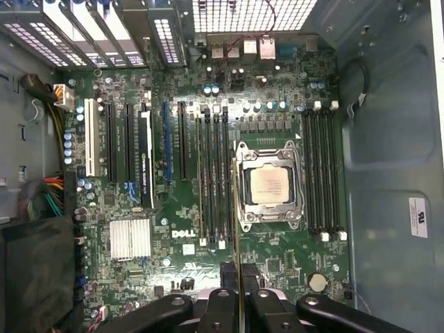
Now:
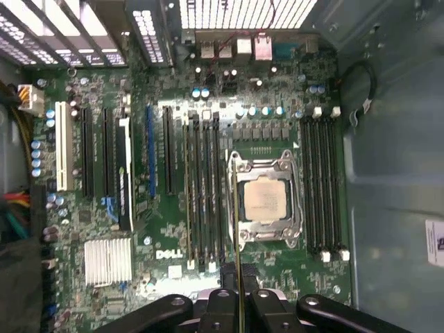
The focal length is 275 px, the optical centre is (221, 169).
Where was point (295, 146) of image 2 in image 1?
[297, 136]
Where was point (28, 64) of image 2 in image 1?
[61, 66]
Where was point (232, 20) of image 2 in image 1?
[239, 24]
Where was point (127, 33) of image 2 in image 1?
[148, 38]
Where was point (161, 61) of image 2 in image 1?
[176, 61]
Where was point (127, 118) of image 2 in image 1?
[148, 112]
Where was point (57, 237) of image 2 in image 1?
[85, 217]
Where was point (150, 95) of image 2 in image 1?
[166, 92]
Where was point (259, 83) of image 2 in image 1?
[264, 80]
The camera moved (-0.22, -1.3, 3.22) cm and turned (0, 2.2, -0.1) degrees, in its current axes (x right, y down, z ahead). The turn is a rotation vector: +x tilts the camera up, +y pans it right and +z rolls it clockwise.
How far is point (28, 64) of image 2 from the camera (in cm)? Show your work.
Match in image 1: (61, 66)
Lens distortion: small
Without the rotation = (61, 66) rotated by (0, -2.2, 0.1) degrees = (47, 63)
Parallax in x = 47 − 28 = 19 px
Pixels from centre = 47 − 221 = -174 px
Depth = (focal length × move right − pixels from centre × move ahead) / parallax = (275 × (-0.22) − (-174) × 3.22) / 19 = (-60.5 − (-560.28)) / 19 = 499.78 / 19 = 26.3 cm
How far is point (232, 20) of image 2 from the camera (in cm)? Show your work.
Match in image 1: (239, 24)
Lens distortion: small
Without the rotation = (239, 24) rotated by (0, -2.2, 0.1) degrees = (229, 24)
Parallax in y = 24 − 20 = 4 px, too small to triangulate
Depth ≈ 24.3 cm
